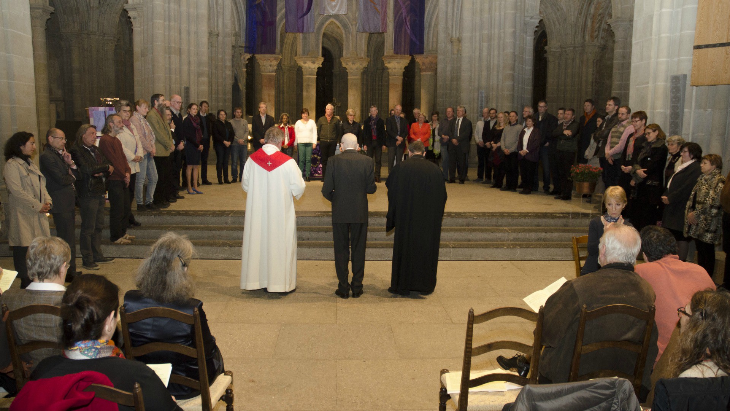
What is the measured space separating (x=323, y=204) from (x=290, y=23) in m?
8.62

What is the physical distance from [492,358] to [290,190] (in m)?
2.57

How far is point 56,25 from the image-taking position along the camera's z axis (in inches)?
834

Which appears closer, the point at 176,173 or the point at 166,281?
the point at 166,281

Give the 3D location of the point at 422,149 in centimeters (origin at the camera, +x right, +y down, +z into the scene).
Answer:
(58, -56, 604)

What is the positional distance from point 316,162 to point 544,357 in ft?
32.9

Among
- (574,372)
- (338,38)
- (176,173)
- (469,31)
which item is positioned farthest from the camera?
(338,38)

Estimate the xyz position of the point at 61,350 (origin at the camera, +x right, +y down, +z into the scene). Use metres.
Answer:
(-1.56, 0.75, 3.07)

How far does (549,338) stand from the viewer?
3105mm

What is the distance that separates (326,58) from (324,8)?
1373cm

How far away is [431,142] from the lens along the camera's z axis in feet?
41.7

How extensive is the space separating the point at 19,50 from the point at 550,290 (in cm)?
715

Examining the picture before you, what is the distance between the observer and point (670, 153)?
22.2 feet

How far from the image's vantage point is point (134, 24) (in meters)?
12.5

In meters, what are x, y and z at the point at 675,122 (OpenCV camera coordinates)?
(3.77, -1.01, 7.25)

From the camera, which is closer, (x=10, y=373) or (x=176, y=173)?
(x=10, y=373)

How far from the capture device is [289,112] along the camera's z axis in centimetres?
2809

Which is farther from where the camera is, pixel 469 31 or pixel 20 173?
pixel 469 31

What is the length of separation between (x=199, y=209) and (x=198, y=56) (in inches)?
247

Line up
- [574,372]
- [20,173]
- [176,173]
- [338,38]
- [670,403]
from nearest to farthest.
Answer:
[670,403]
[574,372]
[20,173]
[176,173]
[338,38]

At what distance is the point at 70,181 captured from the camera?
6102mm

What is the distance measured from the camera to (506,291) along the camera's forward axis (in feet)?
20.4

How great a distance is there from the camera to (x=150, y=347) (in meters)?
2.82
